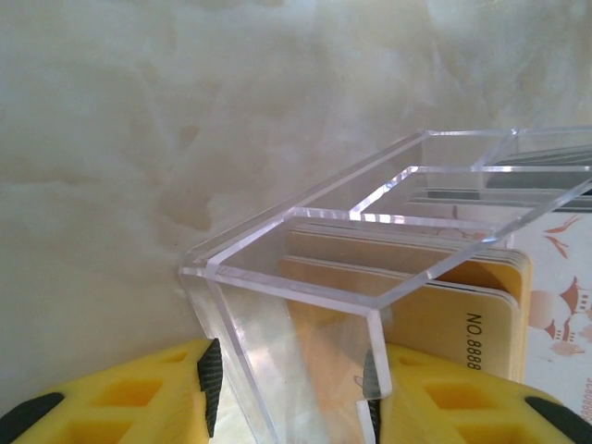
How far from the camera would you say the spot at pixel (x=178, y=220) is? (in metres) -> The camera is 0.084 metres from the spot at pixel (x=178, y=220).
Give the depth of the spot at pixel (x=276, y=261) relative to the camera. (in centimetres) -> Estimated at 10.3 centimetres.
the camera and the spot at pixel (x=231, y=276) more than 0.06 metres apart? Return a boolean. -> true
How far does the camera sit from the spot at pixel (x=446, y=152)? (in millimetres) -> Close to 138 millimetres.
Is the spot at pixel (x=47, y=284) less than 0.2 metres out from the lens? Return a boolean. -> true
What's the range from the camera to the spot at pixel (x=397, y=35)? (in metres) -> Its depth is about 0.109 metres.
